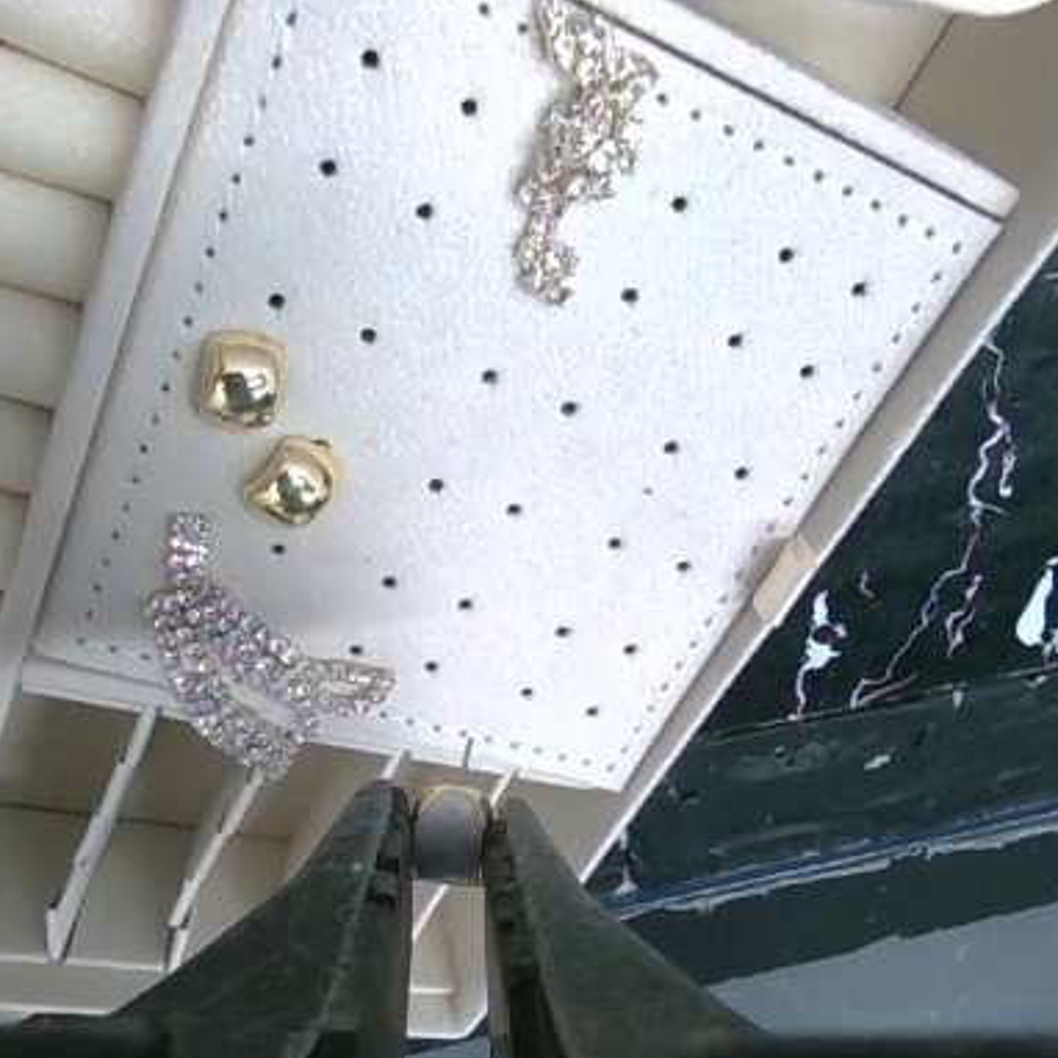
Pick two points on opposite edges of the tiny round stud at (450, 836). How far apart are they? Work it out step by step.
True size ≈ 1.0 cm
Edge pixels: (447, 882), (454, 788)
Size in the image = √((454 - 447)² + (882 - 788)²) = 94 px
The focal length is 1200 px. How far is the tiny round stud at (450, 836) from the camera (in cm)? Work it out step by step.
Depth = focal length · true size / size in the image = 1200 · 1.0 / 94 = 12.8 cm
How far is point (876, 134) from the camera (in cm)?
14.0
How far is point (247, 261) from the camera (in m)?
0.137
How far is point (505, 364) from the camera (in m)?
0.151
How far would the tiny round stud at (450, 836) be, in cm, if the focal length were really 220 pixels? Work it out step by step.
Depth = focal length · true size / size in the image = 220 · 1.0 / 94 = 2.3 cm
